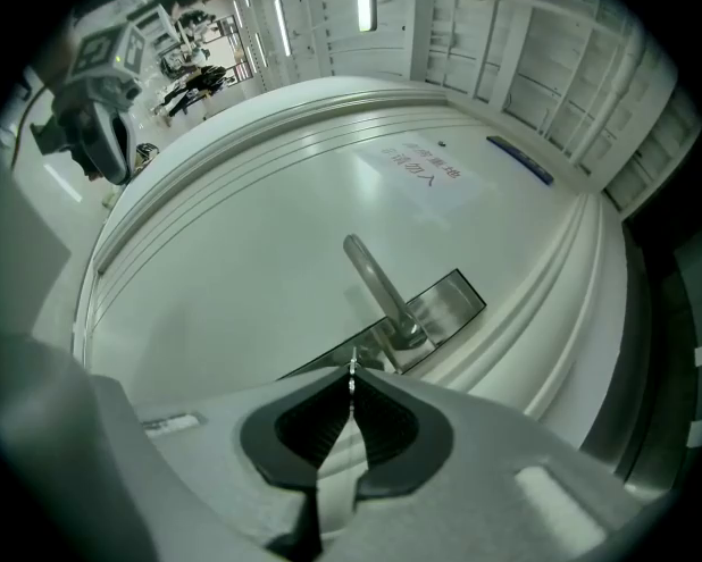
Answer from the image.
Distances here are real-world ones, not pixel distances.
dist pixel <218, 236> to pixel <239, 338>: 228 mm
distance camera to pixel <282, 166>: 388 mm
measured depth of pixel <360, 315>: 212 mm
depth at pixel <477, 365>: 147 mm
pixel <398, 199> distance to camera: 296 mm
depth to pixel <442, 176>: 324 mm
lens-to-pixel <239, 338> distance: 207 mm
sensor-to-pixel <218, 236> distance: 297 mm
